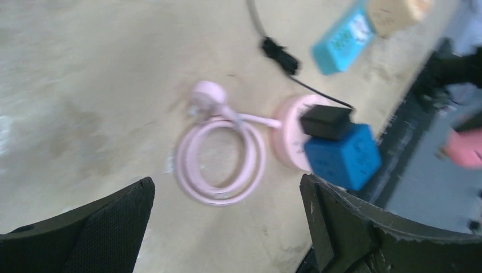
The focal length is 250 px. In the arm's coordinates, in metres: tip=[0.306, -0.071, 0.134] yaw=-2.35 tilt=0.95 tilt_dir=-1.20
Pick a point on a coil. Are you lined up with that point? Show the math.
Coil: pixel (219, 162)
Where the gripper would land if it went straight down: (177, 160)
Offset right in the picture: about 0.049 m
Offset up in the picture: about -0.005 m
Picture right, in the arm's axes = (cos(yaw), sin(yaw)) = (cos(-2.35), sin(-2.35)) = (-0.703, -0.711)
Picture up, in the arm's axes = (-sin(yaw), cos(yaw)) = (0.711, -0.703)
Move = offset right * picture right + offset up * picture up = 0.049 * (-0.703, -0.711) + (-0.005) * (0.711, -0.703) = (-0.038, -0.031) m
New position = tip + move = (0.306, -0.071) + (-0.038, -0.031) = (0.268, -0.102) m
Length of the move = sqrt((-0.038)^2 + (-0.031)^2) = 0.049 m
Lined up (within 0.02 m)? 0.049 >= 0.02, so no
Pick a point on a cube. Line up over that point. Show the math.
Cube: pixel (341, 156)
Where the gripper would land if it went straight down: (177, 160)
Offset right in the picture: about 0.155 m
Offset up in the picture: about 0.004 m
Picture right, in the arm's axes = (cos(yaw), sin(yaw)) = (cos(-2.35), sin(-2.35)) = (-0.703, -0.711)
Picture up, in the arm's axes = (-sin(yaw), cos(yaw)) = (0.711, -0.703)
Move = offset right * picture right + offset up * picture up = 0.155 * (-0.703, -0.711) + 0.004 * (0.711, -0.703) = (-0.106, -0.113) m
New position = tip + move = (0.306, -0.071) + (-0.106, -0.113) = (0.200, -0.184) m
Length of the move = sqrt((-0.106)^2 + (-0.113)^2) = 0.155 m
Already lined up (within 0.02 m)? 0.155 >= 0.02, so no
